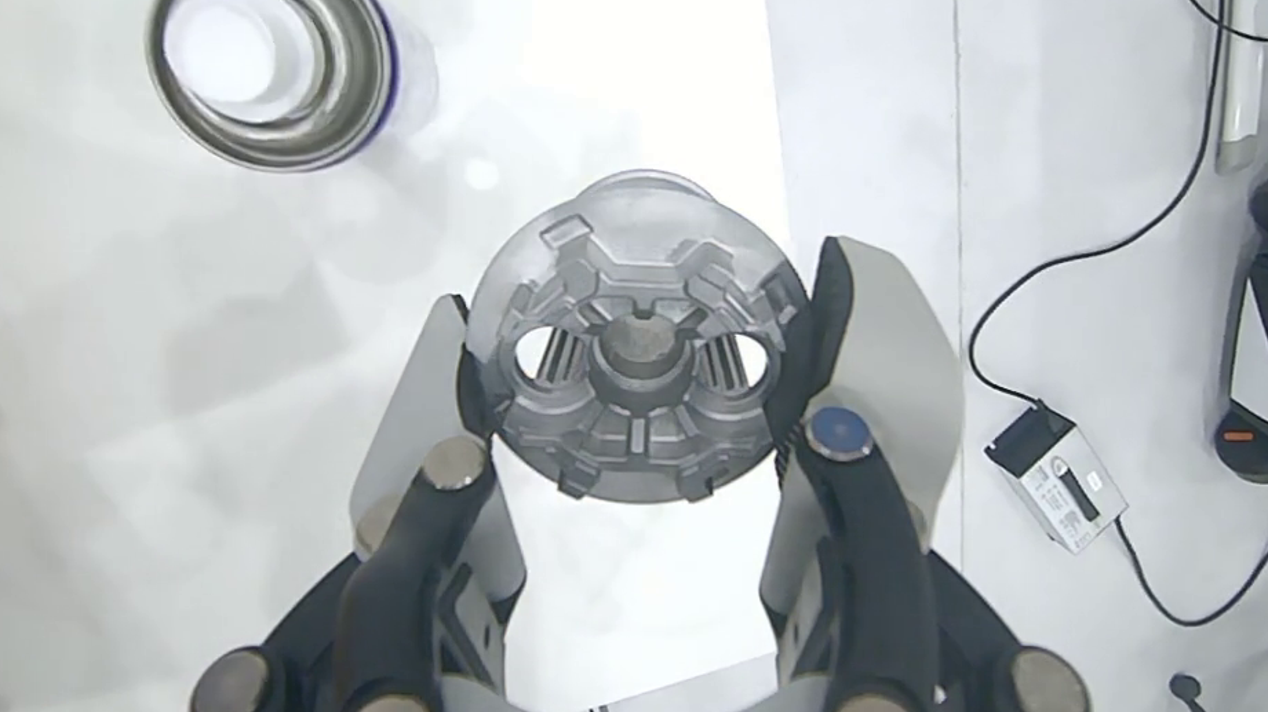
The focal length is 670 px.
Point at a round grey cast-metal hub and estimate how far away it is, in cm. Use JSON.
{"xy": [640, 285], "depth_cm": 10.3}
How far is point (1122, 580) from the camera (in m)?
1.200
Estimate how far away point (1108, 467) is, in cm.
111.8
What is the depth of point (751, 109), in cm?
23.7
